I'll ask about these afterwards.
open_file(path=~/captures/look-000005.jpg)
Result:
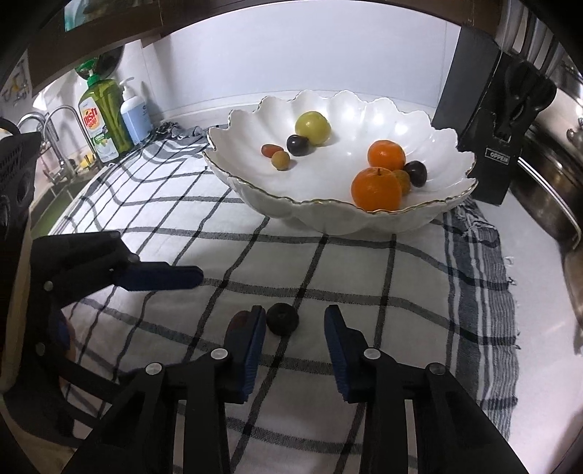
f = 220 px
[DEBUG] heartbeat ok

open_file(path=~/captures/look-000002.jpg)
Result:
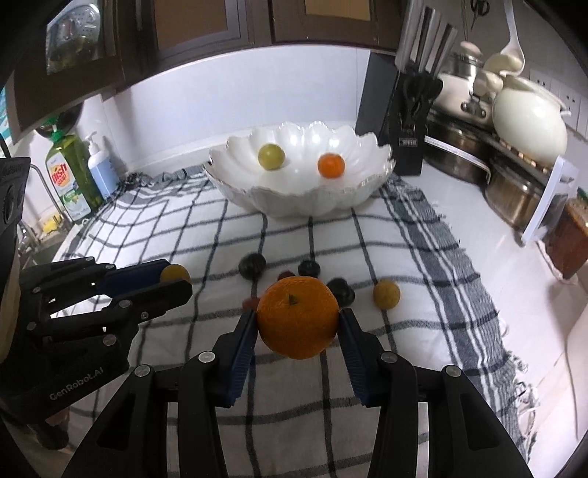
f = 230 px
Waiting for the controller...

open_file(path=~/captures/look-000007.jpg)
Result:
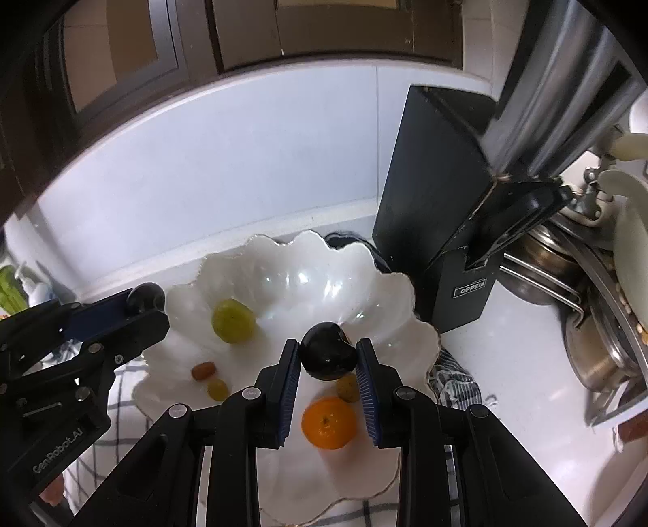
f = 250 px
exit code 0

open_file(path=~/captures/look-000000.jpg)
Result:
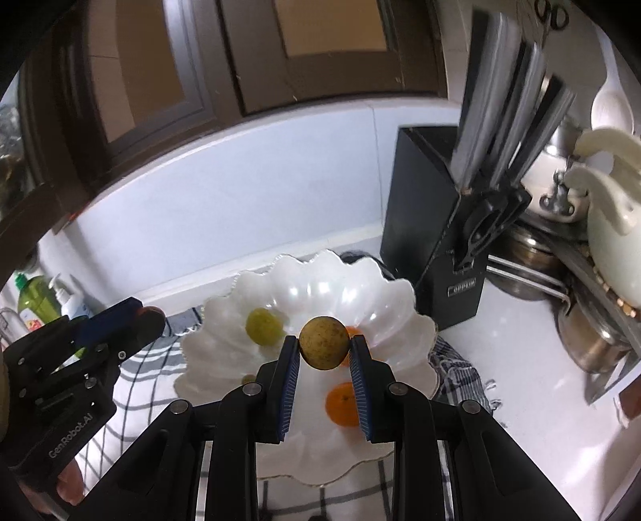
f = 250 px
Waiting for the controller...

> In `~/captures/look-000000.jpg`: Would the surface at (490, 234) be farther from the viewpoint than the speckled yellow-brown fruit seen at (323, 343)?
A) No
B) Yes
B
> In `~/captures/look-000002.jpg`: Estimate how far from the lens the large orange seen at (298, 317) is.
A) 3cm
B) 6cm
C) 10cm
C
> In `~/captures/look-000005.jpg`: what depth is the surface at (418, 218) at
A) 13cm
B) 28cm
A
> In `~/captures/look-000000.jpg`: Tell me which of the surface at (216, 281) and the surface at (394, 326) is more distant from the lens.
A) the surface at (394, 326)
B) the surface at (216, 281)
B
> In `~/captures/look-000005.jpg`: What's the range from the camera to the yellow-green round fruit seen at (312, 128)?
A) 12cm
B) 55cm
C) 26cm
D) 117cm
C
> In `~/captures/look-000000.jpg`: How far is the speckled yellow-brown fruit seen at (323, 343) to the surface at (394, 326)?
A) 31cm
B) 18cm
B
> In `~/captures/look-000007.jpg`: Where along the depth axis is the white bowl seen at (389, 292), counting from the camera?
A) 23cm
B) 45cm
A
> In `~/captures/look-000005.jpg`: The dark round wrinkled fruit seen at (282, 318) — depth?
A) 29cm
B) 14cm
B
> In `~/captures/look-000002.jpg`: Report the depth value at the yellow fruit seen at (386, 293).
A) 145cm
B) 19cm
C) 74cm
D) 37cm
B
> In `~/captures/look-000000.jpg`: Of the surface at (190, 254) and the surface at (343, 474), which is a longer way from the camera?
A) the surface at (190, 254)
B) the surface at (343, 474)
A
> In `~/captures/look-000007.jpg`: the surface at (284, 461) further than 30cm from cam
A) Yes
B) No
B
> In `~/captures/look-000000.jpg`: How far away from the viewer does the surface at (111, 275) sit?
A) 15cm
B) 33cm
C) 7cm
B
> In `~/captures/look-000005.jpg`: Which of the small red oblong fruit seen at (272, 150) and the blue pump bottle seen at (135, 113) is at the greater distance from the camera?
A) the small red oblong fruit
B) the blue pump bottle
B
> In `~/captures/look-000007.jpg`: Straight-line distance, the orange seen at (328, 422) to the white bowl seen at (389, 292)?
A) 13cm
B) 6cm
A
